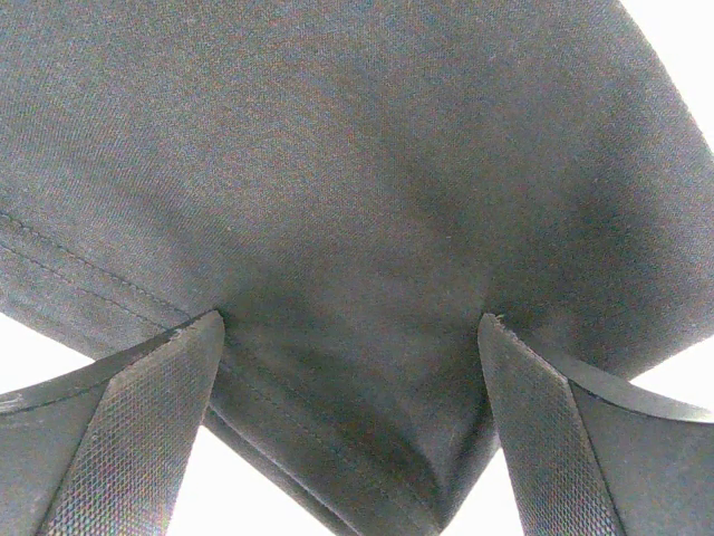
Point [534, 357] closer than 4 cm to the lens? (Y/N)
=> N
Camera distance of point [344, 185]?
=> 12.6 cm
How far back from the lens is point [635, 134]?
=> 11.2 cm
